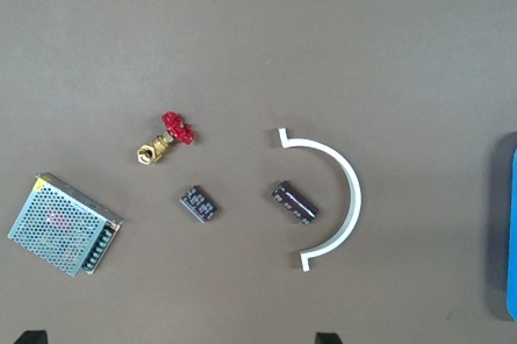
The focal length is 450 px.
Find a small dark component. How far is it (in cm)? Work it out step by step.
Pixel: (287, 194)
Endpoints: (277, 186), (313, 219)
Apparent size = sqrt((313 - 277)^2 + (219 - 186)^2) = 49 px
Physical size: about 6.5 cm
Depth = focal length * physical size / apparent size = 450 * 6.5 / 49 = 59.7 cm
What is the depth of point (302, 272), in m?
0.641
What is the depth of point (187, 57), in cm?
60.6
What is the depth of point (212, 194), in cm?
63.4
